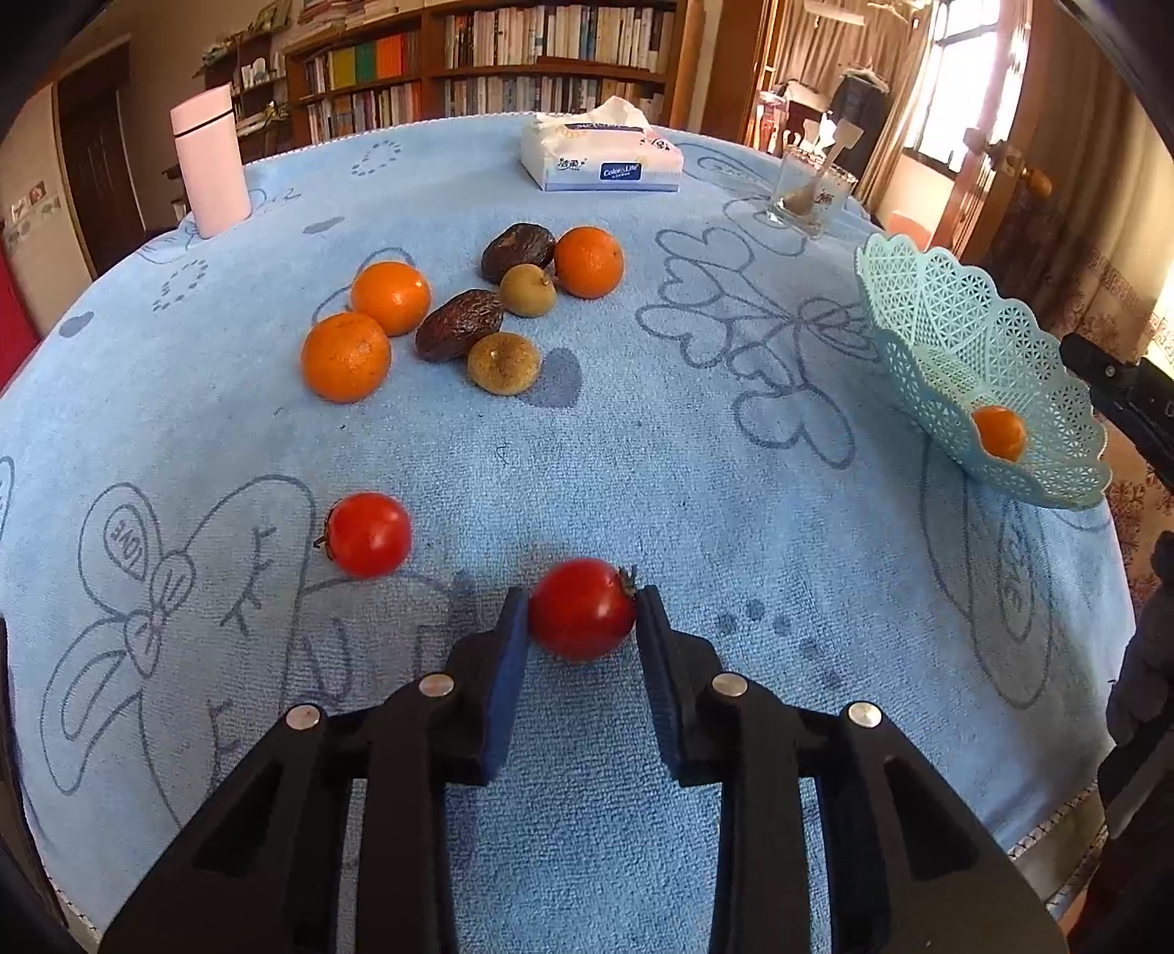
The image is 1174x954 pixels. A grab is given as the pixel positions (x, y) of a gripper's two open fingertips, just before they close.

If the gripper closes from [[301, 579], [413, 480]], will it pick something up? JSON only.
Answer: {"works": true}

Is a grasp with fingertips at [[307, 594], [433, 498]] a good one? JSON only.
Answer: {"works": true}

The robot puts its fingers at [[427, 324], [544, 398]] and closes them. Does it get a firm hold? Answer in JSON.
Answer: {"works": true}

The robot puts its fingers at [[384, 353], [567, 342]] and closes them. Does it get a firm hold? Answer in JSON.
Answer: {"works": false, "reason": "blocked"}

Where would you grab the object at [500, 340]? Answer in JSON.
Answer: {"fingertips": [[444, 389], [520, 319]]}

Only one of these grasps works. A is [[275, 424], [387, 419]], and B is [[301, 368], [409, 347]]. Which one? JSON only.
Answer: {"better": "B", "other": "misses"}

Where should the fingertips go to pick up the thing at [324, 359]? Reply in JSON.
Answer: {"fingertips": [[293, 387], [409, 365]]}

